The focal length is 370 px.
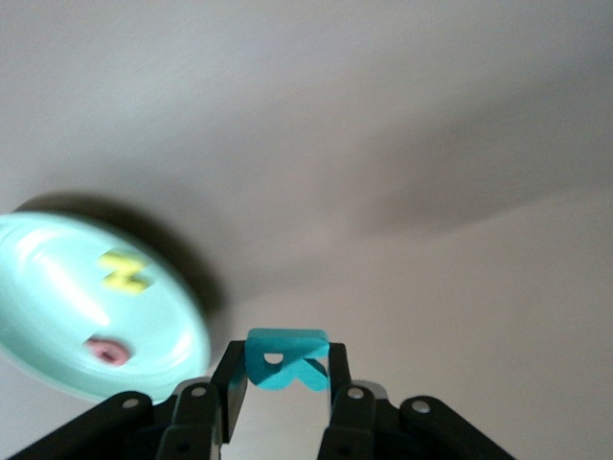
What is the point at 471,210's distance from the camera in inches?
8.81

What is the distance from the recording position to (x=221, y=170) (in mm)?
231

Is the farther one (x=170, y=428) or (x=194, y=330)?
(x=194, y=330)

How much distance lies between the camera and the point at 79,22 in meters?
0.20

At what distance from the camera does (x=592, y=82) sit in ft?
0.59

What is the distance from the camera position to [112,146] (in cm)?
23.2

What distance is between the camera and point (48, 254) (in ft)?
0.93

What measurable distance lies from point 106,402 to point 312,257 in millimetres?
163

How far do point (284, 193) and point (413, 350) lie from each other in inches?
6.39

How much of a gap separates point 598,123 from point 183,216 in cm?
24.7

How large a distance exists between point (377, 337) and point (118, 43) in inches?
10.15

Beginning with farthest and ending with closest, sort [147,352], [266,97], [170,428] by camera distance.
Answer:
[147,352] → [266,97] → [170,428]

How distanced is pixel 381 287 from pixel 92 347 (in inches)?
10.19

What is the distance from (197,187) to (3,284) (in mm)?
202

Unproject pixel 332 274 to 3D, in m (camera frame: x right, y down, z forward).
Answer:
(0.016, 0.028, 0.262)

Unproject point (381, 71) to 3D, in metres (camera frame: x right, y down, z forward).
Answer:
(0.037, -0.084, 0.190)

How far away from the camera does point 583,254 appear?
23.0 cm

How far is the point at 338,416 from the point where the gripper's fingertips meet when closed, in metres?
0.06

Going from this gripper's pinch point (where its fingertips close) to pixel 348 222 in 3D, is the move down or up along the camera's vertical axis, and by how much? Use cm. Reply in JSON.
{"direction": "up", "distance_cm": 6.9}

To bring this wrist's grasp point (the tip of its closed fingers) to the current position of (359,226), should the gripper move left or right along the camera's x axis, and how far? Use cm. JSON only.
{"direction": "right", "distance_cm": 4.3}

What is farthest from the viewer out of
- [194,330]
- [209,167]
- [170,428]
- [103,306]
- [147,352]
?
[147,352]

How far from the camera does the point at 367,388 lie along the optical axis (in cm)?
12.0

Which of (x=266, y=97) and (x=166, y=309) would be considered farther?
(x=166, y=309)

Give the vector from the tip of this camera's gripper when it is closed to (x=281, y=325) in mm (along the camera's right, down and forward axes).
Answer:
(-12, 10, 130)

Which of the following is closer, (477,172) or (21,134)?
(477,172)

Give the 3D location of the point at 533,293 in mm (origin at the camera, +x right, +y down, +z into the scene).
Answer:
(151, 40, 250)

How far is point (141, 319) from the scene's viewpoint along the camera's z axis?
30.7 centimetres
